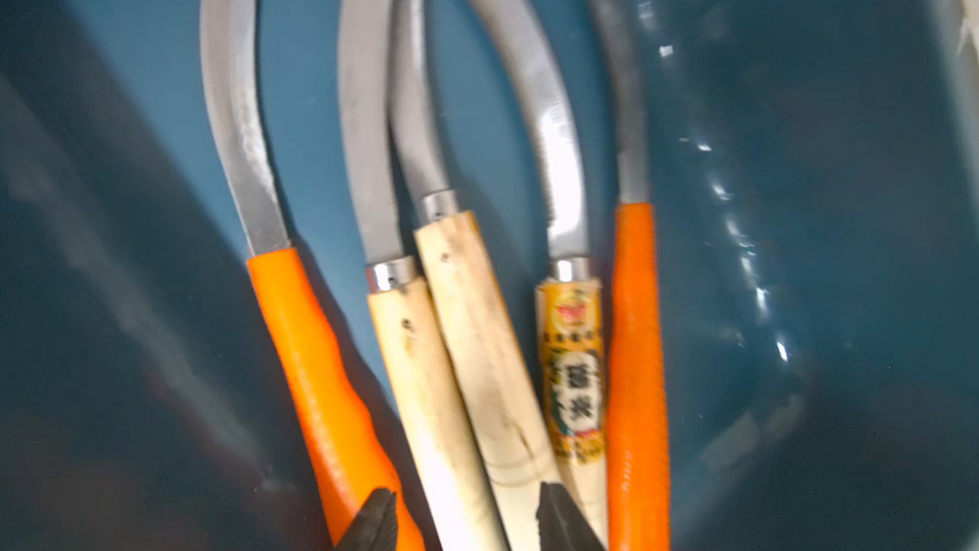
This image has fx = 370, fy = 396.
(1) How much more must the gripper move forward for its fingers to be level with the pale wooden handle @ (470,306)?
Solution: 4.3cm or so.
